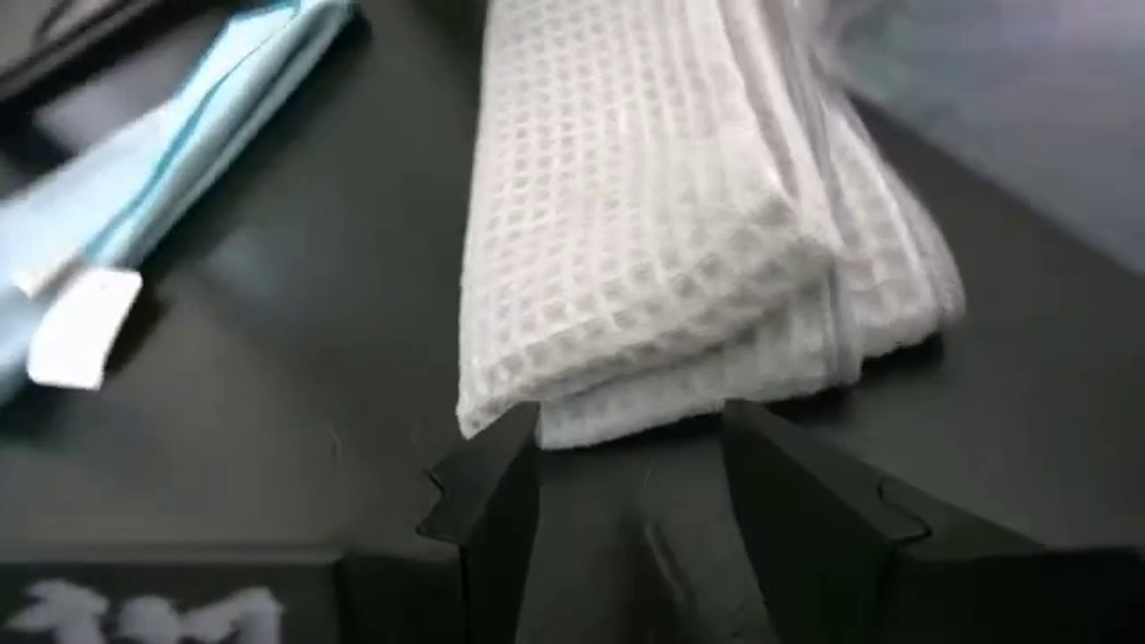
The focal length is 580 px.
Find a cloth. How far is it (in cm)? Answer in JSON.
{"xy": [709, 256], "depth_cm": 11.6}
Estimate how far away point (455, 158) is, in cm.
22.4
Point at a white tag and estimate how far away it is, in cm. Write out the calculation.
Pixel: (77, 331)
Endpoints: (57, 385), (104, 269)
Size in pixels = sqrt((104 - 57)**2 + (385 - 269)**2) = 125 px
True size ~ 5.1 cm
Distance = focal length * true size / size in pixels = 580 * 5.1 / 125 = 23.7 cm
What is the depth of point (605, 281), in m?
0.127
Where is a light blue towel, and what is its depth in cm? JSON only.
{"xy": [101, 208], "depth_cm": 29.1}
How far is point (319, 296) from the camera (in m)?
0.210
